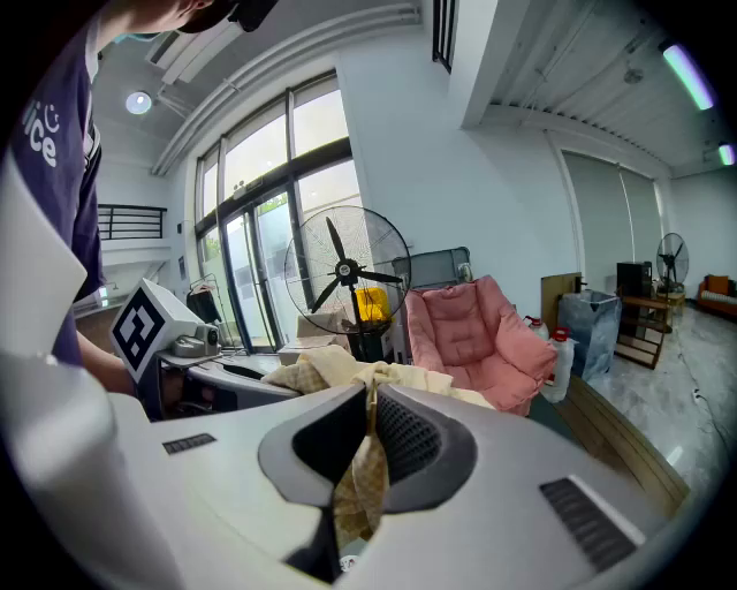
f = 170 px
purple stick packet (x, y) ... purple stick packet not found
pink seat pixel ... 477,340
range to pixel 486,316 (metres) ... 1.00
